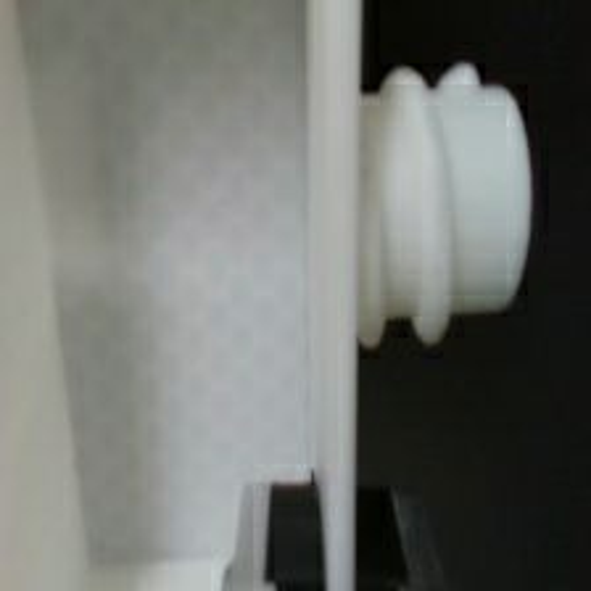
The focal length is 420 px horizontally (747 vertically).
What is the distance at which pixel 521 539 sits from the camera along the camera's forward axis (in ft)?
0.386

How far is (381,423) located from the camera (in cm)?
10.9

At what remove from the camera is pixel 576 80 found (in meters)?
0.097

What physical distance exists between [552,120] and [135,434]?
0.118 m

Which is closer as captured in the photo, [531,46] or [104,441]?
[531,46]

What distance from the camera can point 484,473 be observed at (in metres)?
0.113

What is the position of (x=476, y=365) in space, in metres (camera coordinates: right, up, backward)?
(0.045, -0.011, -0.108)

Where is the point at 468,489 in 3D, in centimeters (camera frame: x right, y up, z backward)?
(4.6, -3.0, -11.4)

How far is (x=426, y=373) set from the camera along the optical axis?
0.107 m

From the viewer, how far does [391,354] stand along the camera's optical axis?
106 mm

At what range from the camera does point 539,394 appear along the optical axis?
11.0 cm

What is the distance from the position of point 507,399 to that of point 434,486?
0.023m

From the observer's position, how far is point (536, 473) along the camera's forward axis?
0.114 metres

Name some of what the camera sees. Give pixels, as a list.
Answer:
- thin white wall (333, 238)
- white ribbed knob (449, 199)

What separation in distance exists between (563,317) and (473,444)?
0.029 m

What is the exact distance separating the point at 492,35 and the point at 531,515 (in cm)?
7.4
